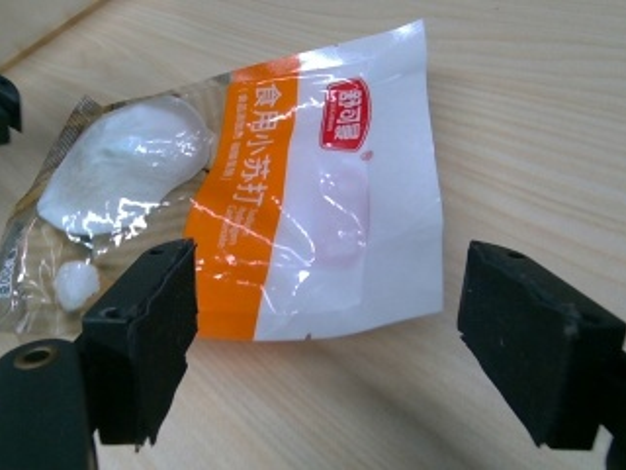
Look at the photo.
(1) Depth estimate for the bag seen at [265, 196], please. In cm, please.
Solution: Around 17.5 centimetres.
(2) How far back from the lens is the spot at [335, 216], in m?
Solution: Around 0.159 metres.
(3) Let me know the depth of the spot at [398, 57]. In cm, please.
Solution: Around 19.3 centimetres.
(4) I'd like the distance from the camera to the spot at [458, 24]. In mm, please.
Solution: Around 244 millimetres.
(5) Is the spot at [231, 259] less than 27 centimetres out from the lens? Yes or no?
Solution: Yes.
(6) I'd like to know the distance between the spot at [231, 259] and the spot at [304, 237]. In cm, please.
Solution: Around 2.8 centimetres.
